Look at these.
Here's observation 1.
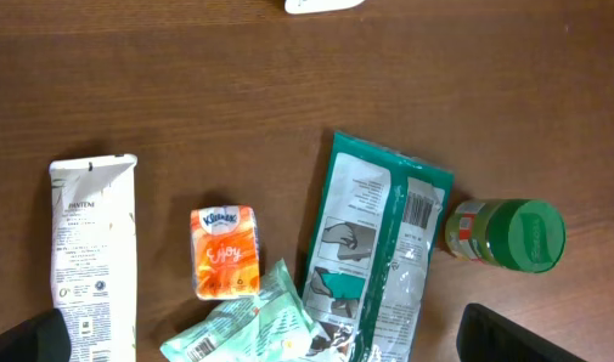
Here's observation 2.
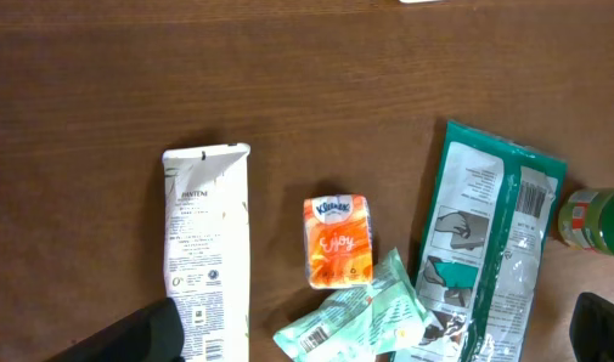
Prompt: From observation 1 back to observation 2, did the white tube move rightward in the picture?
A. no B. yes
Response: B.

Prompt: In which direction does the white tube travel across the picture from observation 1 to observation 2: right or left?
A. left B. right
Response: B.

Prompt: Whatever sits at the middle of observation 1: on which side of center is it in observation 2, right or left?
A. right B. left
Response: A.

